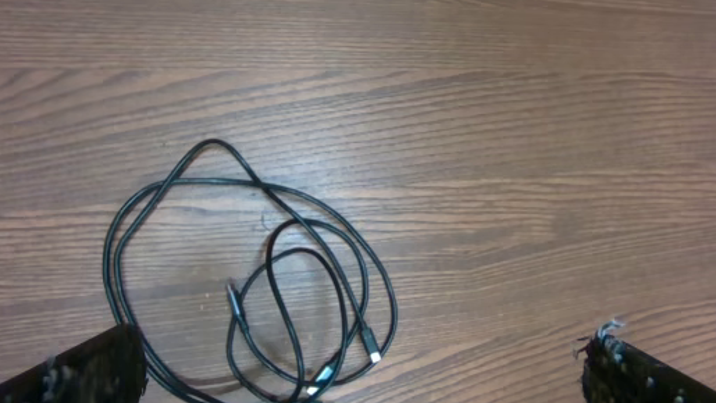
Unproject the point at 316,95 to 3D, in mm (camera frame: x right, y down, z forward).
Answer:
(-41, -104, 442)

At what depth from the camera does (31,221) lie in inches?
14.60

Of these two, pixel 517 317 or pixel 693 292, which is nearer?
pixel 517 317

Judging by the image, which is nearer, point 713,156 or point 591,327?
point 591,327

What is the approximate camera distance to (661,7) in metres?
0.572

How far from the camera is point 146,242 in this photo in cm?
39.0

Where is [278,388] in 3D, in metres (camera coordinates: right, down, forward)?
(-0.070, 0.165, 0.402)

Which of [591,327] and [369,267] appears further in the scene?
[591,327]

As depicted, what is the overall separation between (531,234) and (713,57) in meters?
0.384

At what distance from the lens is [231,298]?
396mm

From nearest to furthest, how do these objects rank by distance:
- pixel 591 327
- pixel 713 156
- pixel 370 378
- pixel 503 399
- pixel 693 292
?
pixel 370 378
pixel 503 399
pixel 591 327
pixel 693 292
pixel 713 156

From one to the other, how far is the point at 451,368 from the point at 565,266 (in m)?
0.171

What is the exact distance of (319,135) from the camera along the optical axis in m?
0.438

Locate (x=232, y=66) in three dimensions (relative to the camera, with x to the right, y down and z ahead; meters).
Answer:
(-0.118, -0.128, 0.426)

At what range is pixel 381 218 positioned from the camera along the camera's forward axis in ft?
1.455

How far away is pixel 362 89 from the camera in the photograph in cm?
45.5

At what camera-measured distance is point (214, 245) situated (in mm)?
403

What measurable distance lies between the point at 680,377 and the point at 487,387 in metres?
0.416

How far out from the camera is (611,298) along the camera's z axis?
49.7 cm

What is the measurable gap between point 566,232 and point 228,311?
1.187 feet

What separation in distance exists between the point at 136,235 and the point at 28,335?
0.108m

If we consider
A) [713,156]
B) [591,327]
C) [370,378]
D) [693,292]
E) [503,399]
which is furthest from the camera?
[713,156]

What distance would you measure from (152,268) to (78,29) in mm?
220
